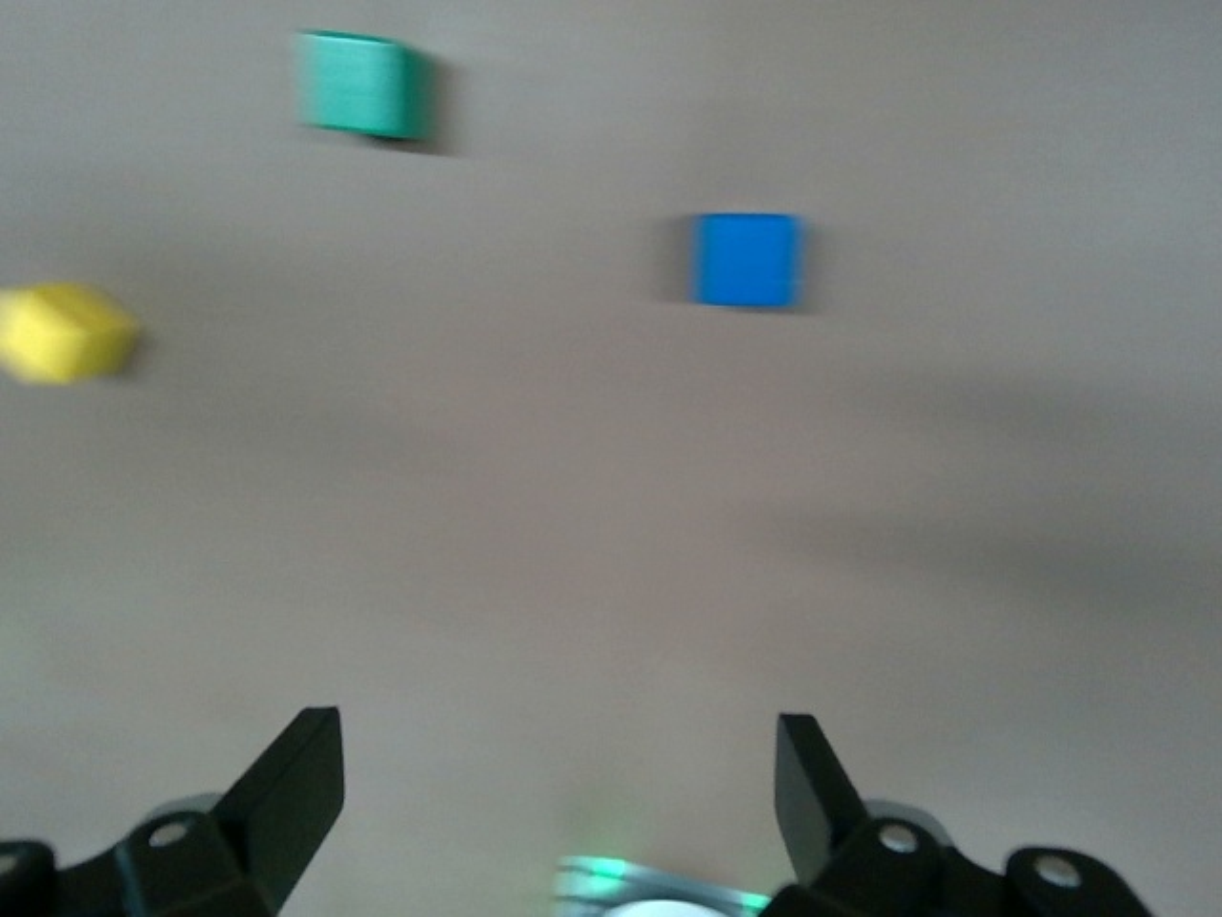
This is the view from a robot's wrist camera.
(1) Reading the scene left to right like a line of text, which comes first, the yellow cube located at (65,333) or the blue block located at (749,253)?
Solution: the yellow cube
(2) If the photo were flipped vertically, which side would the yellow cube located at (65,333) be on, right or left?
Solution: left
